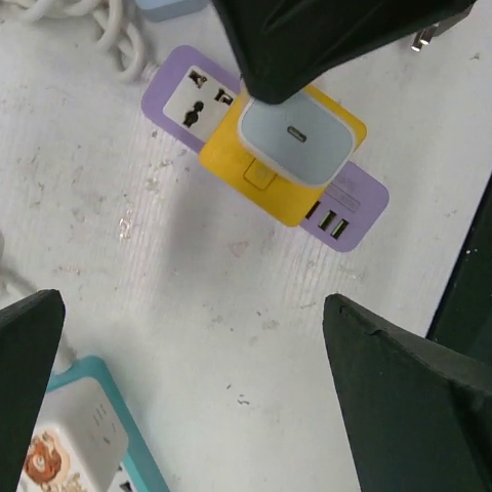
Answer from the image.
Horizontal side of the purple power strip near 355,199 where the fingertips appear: left
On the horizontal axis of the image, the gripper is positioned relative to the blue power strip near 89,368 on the right.
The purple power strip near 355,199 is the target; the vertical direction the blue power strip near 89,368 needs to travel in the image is up.
